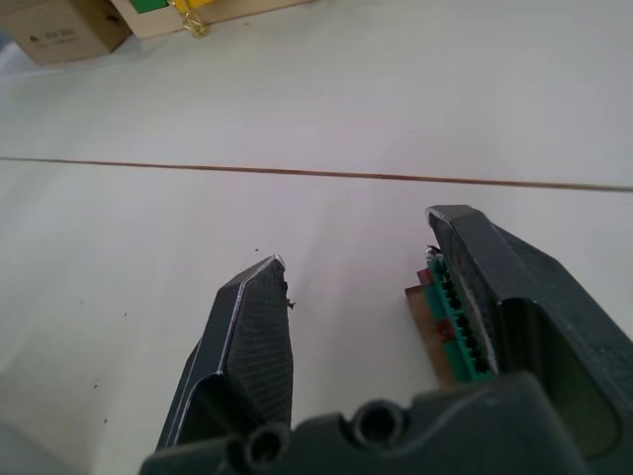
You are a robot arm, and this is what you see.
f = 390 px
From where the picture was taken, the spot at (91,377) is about 164 mm away.
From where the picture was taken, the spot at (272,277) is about 104 mm away.
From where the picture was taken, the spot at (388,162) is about 174 mm away.
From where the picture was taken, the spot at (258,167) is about 204 mm away.
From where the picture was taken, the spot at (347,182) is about 174 mm away.
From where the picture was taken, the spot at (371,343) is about 123 mm away.
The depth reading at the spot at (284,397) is 84 mm.
